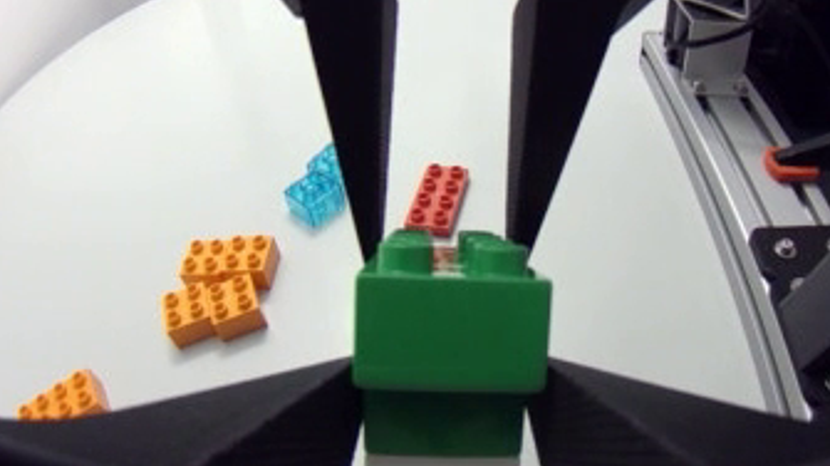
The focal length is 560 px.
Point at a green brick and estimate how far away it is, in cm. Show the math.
Position in the image: (449, 325)
Opposite edges: (357, 309), (547, 316)
Size in the image = sqrt((547 - 357)**2 + (316 - 309)**2) = 190 px
Physical size ~ 3.2 cm
Distance = focal length * physical size / size in the image = 560 * 3.2 / 190 = 9.4 cm
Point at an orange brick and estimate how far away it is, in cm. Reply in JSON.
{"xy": [184, 308], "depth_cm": 32.4}
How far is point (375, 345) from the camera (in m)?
0.093
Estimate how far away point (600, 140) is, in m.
0.441
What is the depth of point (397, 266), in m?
0.096
